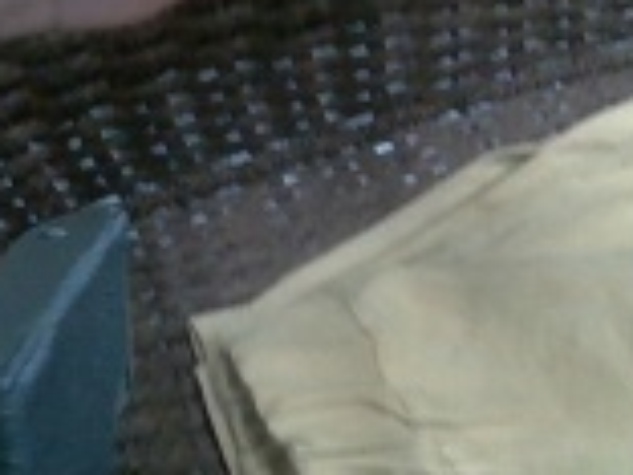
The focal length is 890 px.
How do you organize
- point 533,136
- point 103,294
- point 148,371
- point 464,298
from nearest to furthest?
point 103,294 < point 464,298 < point 148,371 < point 533,136

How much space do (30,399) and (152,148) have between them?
0.242 m

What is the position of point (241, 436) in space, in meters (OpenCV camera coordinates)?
(-0.020, 0.053, 0.239)

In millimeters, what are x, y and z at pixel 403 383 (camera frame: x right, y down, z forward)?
(23, 38, 234)

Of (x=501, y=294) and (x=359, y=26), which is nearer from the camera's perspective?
(x=501, y=294)

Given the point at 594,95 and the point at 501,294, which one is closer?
the point at 501,294

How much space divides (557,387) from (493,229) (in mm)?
56

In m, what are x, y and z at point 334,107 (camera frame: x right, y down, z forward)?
(0.007, -0.047, 0.317)

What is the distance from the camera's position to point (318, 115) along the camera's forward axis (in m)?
0.318

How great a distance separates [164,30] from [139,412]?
0.118 m

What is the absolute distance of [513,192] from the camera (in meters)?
0.282

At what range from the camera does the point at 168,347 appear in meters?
0.284

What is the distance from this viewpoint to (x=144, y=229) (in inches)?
12.48

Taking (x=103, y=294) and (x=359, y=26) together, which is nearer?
(x=103, y=294)

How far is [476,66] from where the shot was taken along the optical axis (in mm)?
322

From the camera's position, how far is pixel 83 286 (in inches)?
3.39

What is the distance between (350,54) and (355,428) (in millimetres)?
139

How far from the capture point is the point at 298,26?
0.287 m

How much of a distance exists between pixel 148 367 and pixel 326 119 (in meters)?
0.109

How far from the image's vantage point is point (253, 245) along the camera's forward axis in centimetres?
30.4

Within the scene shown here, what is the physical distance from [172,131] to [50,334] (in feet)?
0.767

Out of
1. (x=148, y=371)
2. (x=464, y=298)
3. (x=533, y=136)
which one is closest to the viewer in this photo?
(x=464, y=298)

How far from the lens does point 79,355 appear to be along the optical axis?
83 millimetres
